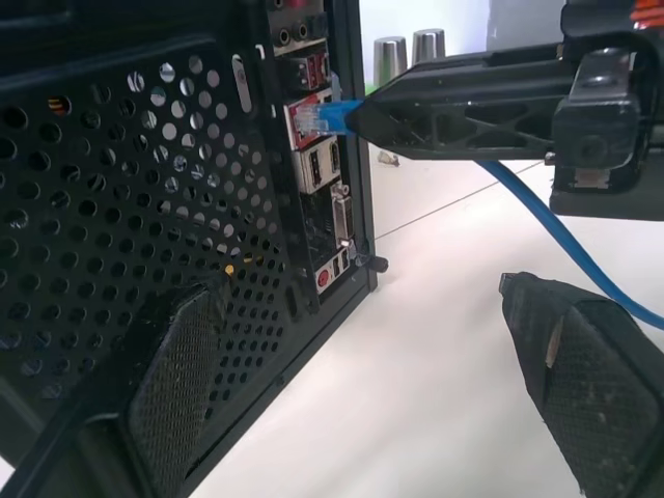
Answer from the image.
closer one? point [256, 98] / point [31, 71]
Point [31, 71].
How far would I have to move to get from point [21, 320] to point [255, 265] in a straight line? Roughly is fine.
8 centimetres.
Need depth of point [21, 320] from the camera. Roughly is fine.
10 centimetres.
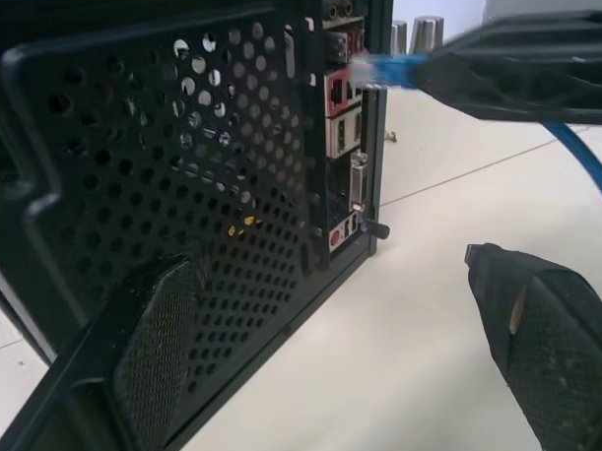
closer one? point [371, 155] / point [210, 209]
Point [210, 209].
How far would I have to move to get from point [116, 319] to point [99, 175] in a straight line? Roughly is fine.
5 centimetres.
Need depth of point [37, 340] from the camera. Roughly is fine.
11 centimetres.
